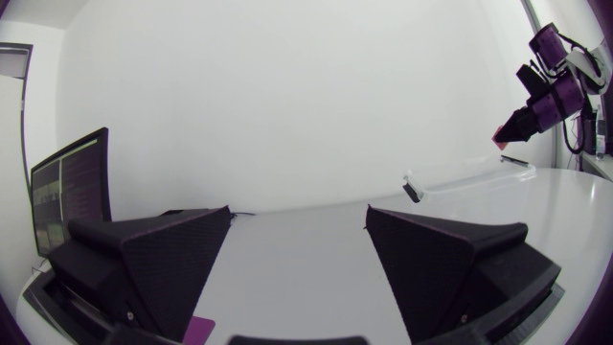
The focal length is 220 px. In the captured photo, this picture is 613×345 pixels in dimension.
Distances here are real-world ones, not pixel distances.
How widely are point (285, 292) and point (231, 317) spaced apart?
0.121 metres

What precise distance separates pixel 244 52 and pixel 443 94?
2.687ft

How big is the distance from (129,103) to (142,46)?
31.2cm

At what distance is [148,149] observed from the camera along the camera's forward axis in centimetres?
89.1

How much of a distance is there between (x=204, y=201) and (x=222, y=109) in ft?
1.339

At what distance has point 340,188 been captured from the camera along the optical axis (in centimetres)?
80.5

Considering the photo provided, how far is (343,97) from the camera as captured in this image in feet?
2.493

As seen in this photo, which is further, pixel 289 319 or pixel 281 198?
pixel 281 198

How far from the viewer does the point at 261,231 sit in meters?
0.688

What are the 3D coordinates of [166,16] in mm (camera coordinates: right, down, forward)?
(-673, -715, 791)

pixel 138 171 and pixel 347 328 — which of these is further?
pixel 138 171

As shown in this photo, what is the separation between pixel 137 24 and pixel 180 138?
0.785 meters

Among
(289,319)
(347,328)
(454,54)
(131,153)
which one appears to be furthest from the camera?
(131,153)

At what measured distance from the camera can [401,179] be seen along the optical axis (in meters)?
0.770

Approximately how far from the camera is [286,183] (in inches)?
32.58

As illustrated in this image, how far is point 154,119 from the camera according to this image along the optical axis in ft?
2.844

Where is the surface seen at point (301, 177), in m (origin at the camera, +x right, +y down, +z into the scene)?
(0.014, 0.081, 0.818)

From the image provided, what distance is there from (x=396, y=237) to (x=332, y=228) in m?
0.582

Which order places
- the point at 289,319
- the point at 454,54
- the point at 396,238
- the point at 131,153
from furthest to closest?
the point at 131,153, the point at 454,54, the point at 289,319, the point at 396,238

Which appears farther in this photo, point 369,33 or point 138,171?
point 138,171

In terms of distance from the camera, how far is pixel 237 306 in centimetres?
33.6

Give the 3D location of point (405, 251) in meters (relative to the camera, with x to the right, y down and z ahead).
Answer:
(0.040, 0.035, 0.068)

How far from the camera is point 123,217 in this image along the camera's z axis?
990 millimetres
